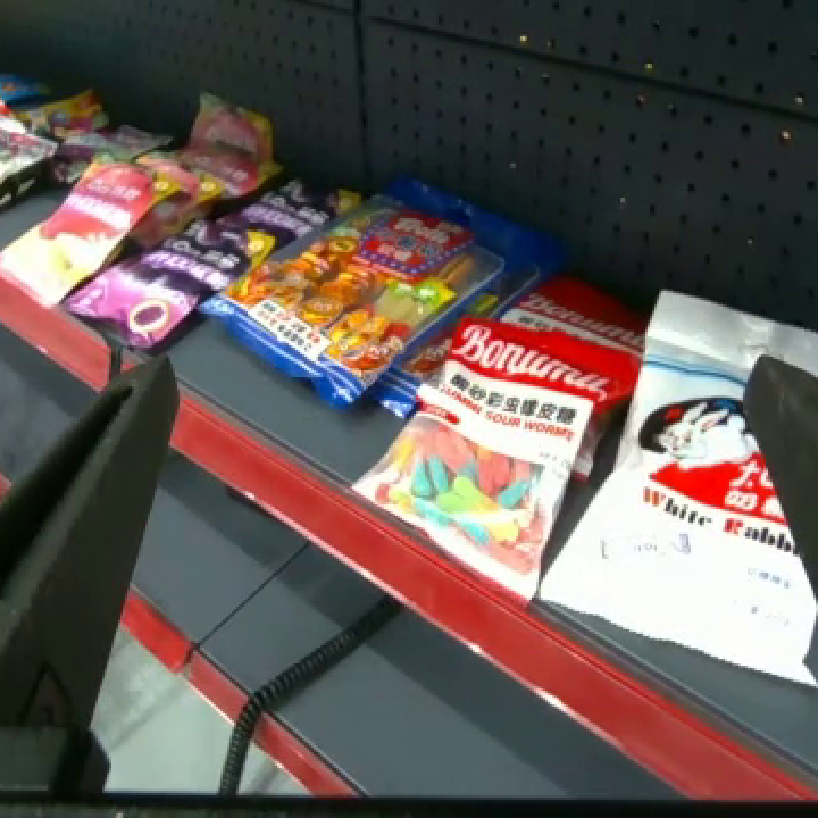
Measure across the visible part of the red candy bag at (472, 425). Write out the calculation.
Actual size ~ 10.7 cm
Opposite edges: (418, 399), (568, 471)
Size in the image = sqrt((568 - 418)**2 + (471 - 399)**2) = 166 px
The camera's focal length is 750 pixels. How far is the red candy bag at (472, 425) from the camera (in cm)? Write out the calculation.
Distance from the camera = focal length * actual size / size in the image = 750 * 10.7 / 166 = 48.3 cm
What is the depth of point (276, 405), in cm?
52.4
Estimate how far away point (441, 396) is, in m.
0.482
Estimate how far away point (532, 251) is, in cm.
60.8
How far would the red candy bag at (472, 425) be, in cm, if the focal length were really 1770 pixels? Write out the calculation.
Distance from the camera = focal length * actual size / size in the image = 1770 * 10.7 / 166 = 114.1 cm
